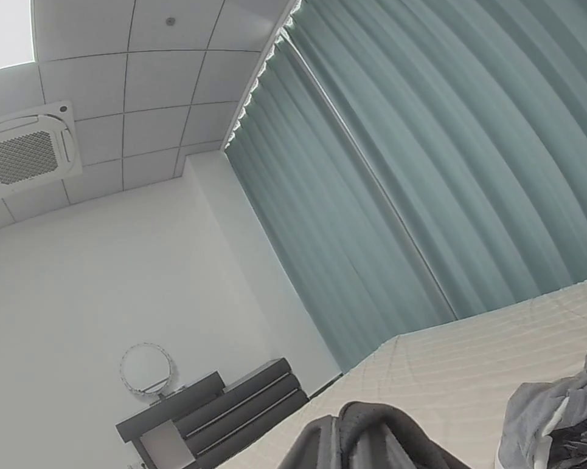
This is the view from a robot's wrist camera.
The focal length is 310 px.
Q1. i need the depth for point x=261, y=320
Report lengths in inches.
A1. 123.4 inches from the camera.

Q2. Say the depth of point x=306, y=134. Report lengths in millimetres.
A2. 2522 millimetres.

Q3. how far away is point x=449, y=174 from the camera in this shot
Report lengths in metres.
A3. Looks like 1.667 metres.

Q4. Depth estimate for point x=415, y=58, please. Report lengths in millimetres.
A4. Estimated at 1610 millimetres.

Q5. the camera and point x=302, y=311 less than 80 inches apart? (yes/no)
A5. no

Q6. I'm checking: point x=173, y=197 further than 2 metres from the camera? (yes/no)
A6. yes

